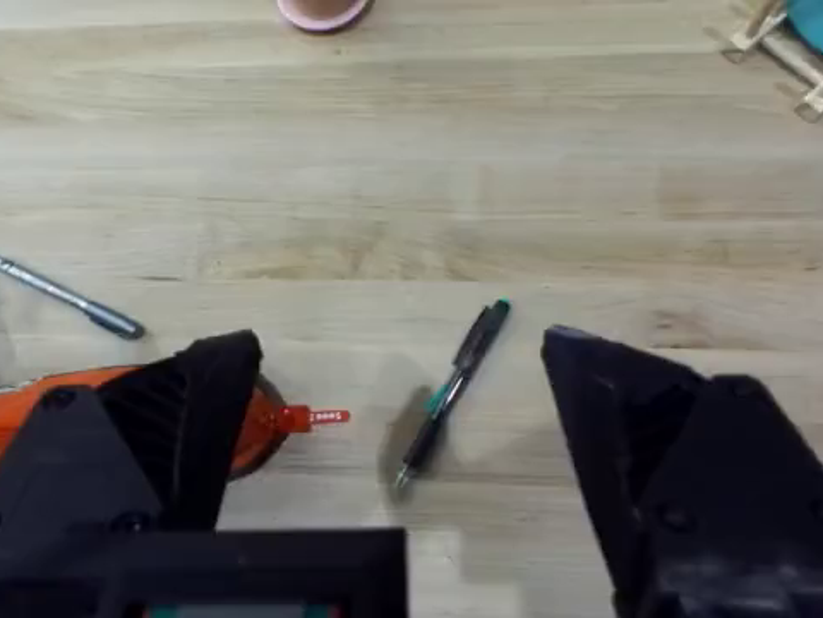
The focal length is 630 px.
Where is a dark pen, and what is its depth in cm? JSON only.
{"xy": [486, 327], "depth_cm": 41.9}
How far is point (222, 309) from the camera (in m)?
0.458
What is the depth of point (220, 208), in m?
0.481
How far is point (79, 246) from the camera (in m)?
0.487
